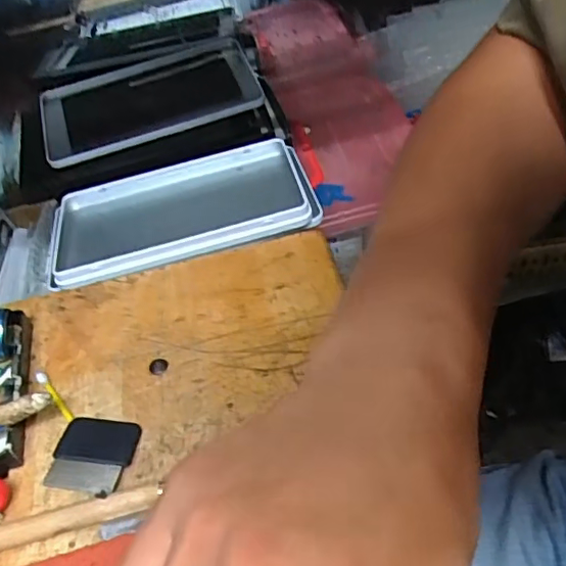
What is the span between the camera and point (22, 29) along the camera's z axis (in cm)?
62.8

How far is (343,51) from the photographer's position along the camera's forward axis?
578mm

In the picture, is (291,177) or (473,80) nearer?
(473,80)

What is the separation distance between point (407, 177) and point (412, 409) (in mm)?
125

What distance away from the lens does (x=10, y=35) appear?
0.637 m

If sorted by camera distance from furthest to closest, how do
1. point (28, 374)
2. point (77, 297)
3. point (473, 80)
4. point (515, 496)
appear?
point (515, 496) > point (77, 297) > point (28, 374) > point (473, 80)

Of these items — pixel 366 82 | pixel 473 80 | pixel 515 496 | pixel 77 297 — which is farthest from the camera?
pixel 366 82

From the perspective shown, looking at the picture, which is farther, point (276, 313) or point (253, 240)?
point (253, 240)

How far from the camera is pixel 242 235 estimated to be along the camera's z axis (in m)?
0.387

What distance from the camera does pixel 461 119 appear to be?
0.903 feet

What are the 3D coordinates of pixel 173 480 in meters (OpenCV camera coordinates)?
(-0.033, 0.059, 0.177)

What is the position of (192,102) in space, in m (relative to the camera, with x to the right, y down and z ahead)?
(-0.073, -0.146, 0.477)

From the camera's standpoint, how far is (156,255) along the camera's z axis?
0.384 meters

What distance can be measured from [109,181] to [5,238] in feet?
0.557

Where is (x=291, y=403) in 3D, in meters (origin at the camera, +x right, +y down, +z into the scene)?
(0.003, 0.040, 0.194)

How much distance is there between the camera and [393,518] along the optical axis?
152mm

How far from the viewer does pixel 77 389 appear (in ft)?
1.077

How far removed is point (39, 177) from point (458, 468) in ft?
1.289

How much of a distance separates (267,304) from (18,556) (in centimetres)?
17.8

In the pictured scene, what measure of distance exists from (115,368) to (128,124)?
0.222 meters

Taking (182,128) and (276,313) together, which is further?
(182,128)

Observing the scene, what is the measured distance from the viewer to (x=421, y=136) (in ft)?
0.945

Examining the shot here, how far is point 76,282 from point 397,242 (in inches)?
9.38
